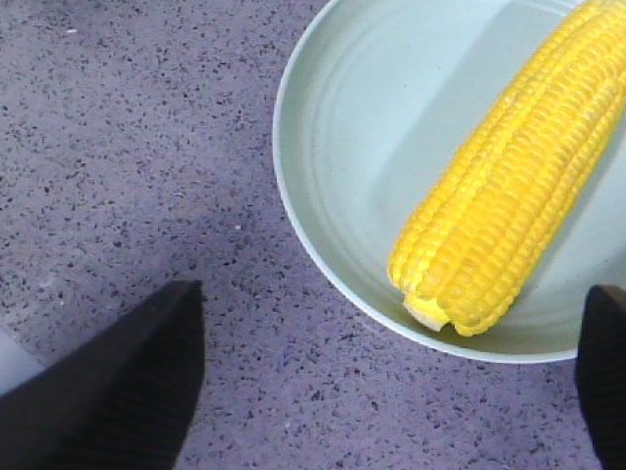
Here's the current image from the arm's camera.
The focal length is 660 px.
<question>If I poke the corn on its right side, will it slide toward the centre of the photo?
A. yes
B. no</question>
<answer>A.</answer>
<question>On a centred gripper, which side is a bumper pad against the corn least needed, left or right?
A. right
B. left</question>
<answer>B.</answer>
